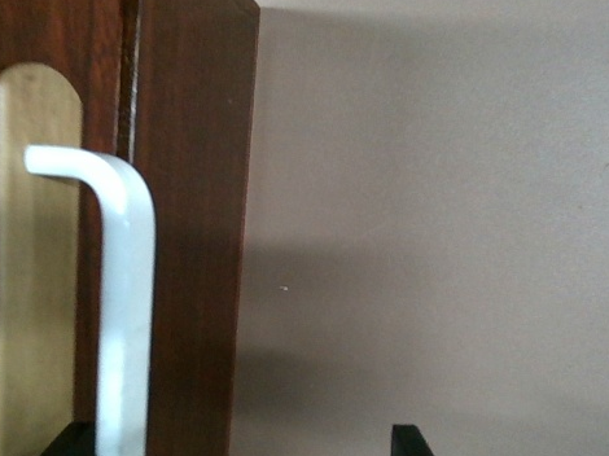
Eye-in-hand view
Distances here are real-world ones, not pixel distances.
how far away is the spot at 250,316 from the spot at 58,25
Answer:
18 centimetres
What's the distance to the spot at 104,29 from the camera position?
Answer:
15 centimetres
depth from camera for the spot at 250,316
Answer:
28 centimetres
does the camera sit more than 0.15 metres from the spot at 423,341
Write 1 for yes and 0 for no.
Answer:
1
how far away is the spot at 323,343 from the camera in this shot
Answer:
27 centimetres
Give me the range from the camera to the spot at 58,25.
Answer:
13 centimetres
